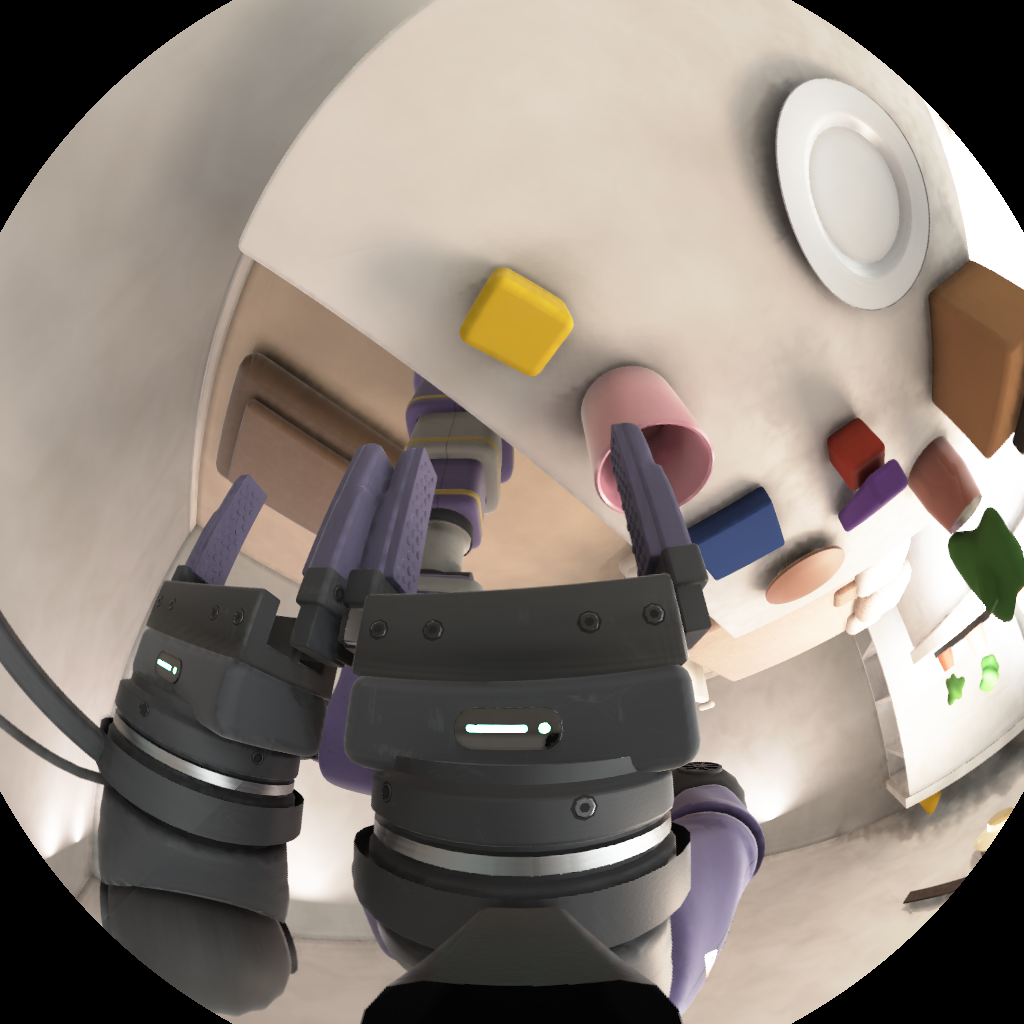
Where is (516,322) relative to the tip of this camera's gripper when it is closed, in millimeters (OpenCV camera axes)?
(0, -89, 59)

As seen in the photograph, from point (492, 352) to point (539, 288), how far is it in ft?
0.199

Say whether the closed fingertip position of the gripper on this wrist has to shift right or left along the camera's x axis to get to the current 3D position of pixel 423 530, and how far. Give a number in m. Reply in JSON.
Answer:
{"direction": "left", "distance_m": 0.032}

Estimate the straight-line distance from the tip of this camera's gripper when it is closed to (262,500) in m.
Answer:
0.126

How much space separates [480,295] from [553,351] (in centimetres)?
5.7

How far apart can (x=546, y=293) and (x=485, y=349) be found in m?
0.061

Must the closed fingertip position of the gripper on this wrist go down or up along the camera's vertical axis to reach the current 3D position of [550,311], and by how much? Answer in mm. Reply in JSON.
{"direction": "up", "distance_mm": 95}

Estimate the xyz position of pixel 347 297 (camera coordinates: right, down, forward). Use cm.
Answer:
(-12.9, -16.8, 21.9)

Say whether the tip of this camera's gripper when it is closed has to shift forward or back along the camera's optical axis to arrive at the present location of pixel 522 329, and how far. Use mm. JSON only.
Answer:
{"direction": "forward", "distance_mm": 62}

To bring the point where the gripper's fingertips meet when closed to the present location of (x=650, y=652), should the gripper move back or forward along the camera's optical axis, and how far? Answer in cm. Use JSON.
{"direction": "back", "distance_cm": 7.0}

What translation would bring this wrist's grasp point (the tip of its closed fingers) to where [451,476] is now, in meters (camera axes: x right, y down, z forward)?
(-0.119, -0.045, 0.538)

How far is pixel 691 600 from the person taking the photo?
0.073m

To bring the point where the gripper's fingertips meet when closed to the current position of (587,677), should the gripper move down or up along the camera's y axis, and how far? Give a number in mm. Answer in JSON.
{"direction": "down", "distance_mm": 53}

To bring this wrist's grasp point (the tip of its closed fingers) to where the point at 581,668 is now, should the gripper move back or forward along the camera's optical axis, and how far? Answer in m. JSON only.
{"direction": "back", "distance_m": 0.069}

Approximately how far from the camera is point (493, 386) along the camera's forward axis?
0.282m

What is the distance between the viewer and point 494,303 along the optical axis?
7.03 inches

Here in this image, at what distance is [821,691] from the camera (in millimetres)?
2717

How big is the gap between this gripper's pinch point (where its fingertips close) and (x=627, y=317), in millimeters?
185

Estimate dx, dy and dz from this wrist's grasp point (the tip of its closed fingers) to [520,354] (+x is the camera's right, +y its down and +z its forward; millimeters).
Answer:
(3, -75, 74)

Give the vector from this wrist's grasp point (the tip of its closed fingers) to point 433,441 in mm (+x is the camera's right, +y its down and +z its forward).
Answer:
(-164, -122, 571)
